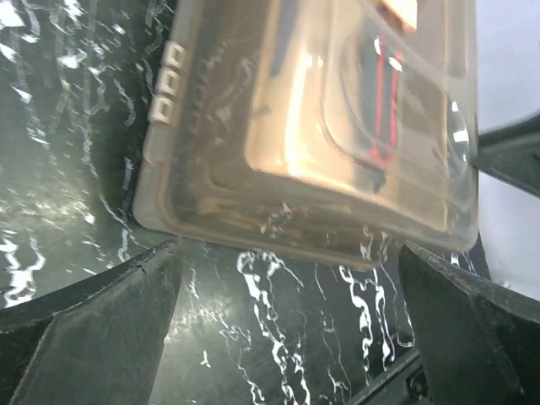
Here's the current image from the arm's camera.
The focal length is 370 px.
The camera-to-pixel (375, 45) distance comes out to 8 inches.
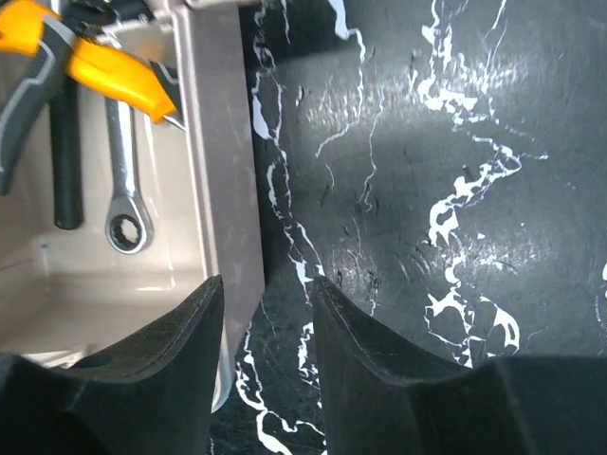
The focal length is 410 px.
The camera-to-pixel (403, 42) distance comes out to 9 inches.
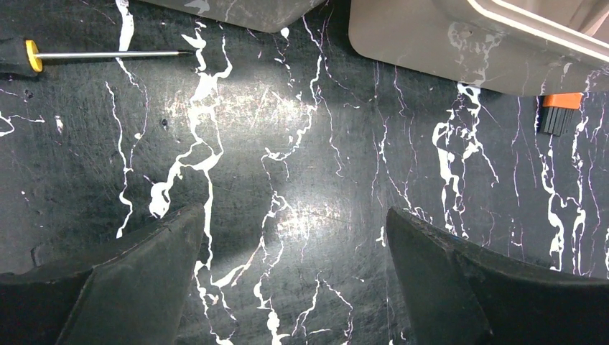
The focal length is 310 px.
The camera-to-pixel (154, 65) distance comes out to 7 inches.
